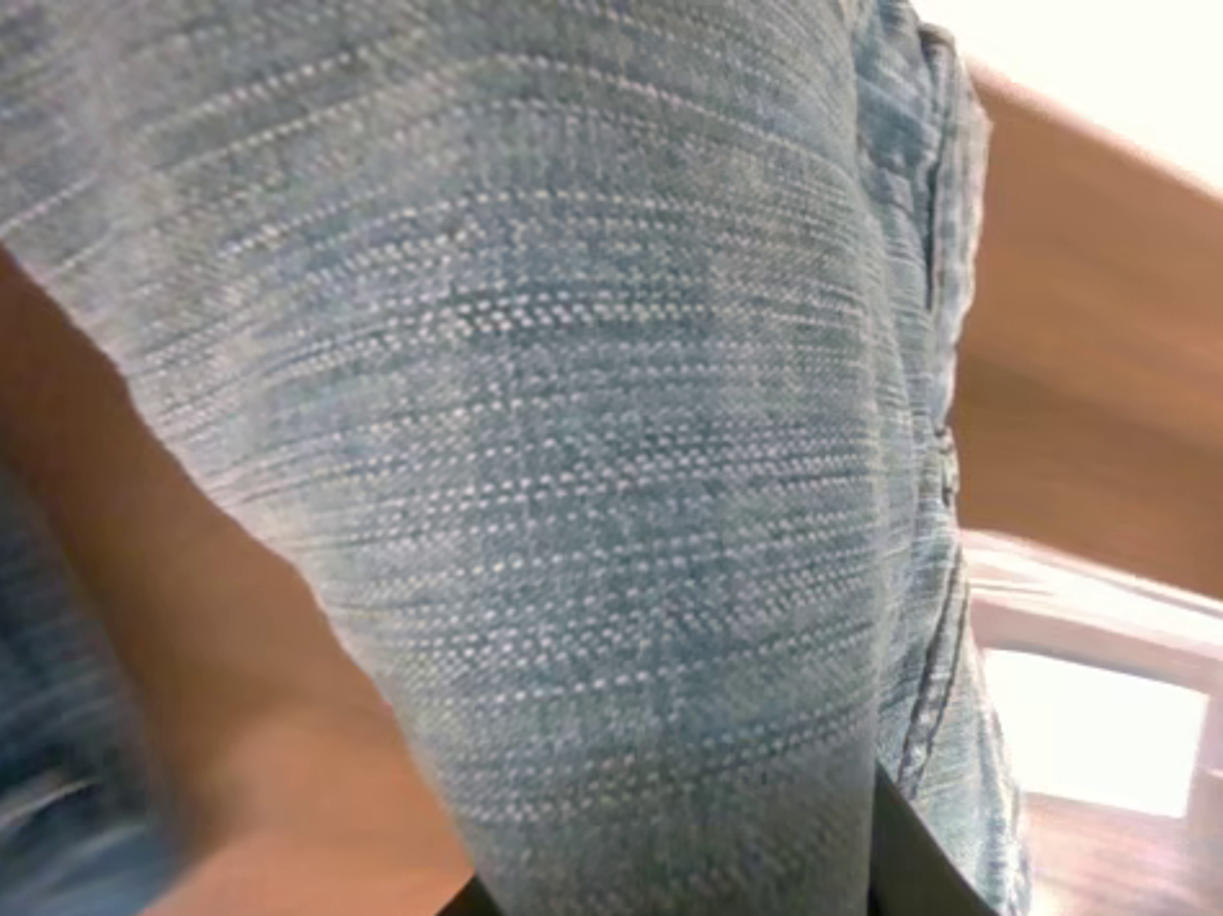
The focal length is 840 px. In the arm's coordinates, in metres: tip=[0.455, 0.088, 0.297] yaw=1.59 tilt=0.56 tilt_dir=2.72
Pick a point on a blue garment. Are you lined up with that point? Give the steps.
Blue garment: pixel (32, 826)
Going straight down, the gripper lands at: (553, 563)
Error right in the image ≈ -0.184 m
Error up in the image ≈ -0.088 m
Image right, in the arm's axes = (cos(yaw), sin(yaw)) = (cos(1.59), sin(1.59)) = (-0.019, 1.000)
Image up, in the arm's axes = (-sin(yaw), cos(yaw)) = (-1.000, -0.019)
Move = error right * image right + error up * image up = -0.184 * (-0.019, 1.000) + (-0.088) * (-1.000, -0.019) = (0.091, -0.182) m
New position = tip + move = (0.455, 0.088) + (0.091, -0.182) = (0.546, -0.094) m
Length of the move = sqrt(0.091^2 + (-0.182)^2) = 0.203 m
Lined up (within 0.02 m)? 0.203 >= 0.02, so no
